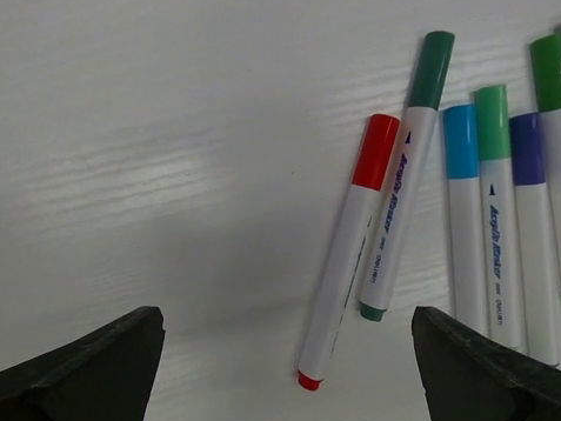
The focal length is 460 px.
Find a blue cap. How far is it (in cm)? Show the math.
Location: (459, 119)
Endpoints: (458, 106), (463, 178)
Apparent span = √((463 - 458)² + (178 - 106)²) = 72 px
True span ≈ 3.0 cm
Distance = focal length · true span / apparent span = 460 · 3.0 / 72 = 19.2 cm
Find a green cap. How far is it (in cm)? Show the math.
Location: (548, 51)
Endpoints: (545, 36), (555, 110)
Apparent span = √((555 - 545)² + (110 - 36)²) = 75 px
True span ≈ 3.0 cm
Distance = focal length · true span / apparent span = 460 · 3.0 / 75 = 18.4 cm
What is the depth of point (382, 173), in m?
0.19
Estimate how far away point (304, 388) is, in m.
0.21
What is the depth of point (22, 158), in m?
0.18
